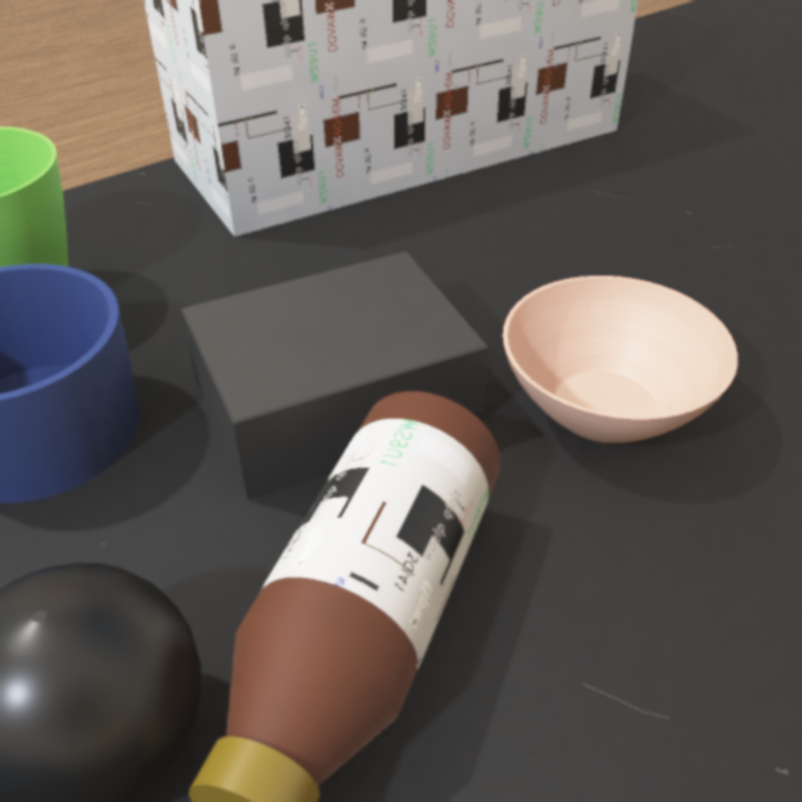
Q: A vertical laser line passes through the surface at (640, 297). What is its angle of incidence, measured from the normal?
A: 68°
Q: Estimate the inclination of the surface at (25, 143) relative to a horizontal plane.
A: 85°
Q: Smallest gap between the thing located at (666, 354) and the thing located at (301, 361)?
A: 0.7 cm
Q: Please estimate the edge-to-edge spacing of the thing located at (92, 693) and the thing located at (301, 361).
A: 6.8 cm
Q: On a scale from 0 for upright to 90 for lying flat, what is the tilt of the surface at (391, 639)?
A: 39°
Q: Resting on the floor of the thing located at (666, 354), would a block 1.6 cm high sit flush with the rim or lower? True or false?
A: true
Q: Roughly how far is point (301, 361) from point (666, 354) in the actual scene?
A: 15.5 cm
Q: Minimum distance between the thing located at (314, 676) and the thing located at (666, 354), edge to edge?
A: 3.2 cm
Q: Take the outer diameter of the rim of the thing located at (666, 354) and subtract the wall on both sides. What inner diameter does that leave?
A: 8.6 cm
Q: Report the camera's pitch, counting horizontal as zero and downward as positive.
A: 42°
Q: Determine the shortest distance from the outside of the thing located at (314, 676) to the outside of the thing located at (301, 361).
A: 0.9 cm
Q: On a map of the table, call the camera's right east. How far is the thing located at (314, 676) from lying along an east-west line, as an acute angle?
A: 69°
